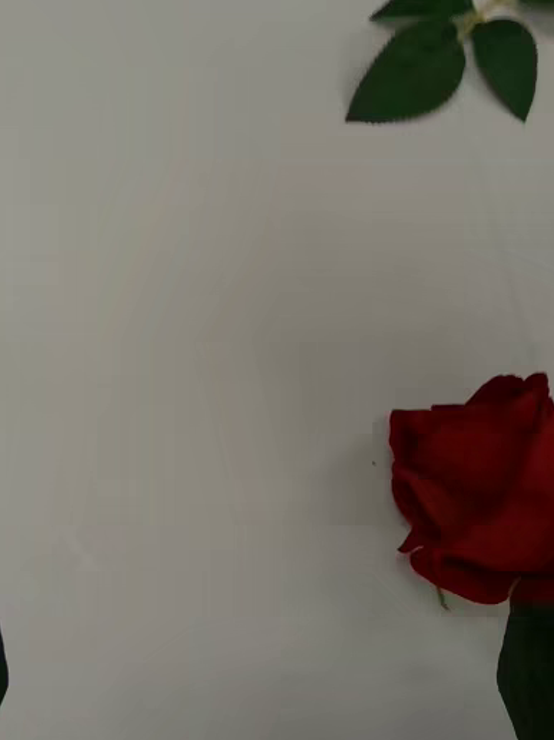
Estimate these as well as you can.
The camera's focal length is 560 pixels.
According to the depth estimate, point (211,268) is 25.4 centimetres from the camera.
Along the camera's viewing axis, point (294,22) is 28.6 centimetres out.
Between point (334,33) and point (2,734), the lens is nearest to point (2,734).
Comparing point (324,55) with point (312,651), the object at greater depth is point (324,55).
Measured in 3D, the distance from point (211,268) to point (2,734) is 20.1 centimetres.
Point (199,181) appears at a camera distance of 26.1 centimetres.
